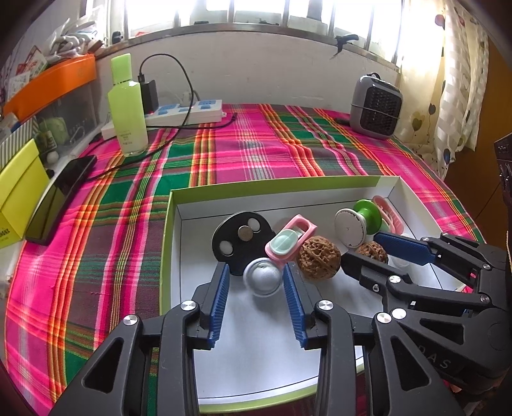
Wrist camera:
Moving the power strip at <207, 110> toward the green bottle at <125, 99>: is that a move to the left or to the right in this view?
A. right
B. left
B
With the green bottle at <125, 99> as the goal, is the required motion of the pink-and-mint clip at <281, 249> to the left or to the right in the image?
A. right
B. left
B
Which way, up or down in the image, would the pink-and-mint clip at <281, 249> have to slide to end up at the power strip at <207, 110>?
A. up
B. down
A
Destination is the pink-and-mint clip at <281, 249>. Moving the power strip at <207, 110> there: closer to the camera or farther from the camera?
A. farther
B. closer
B
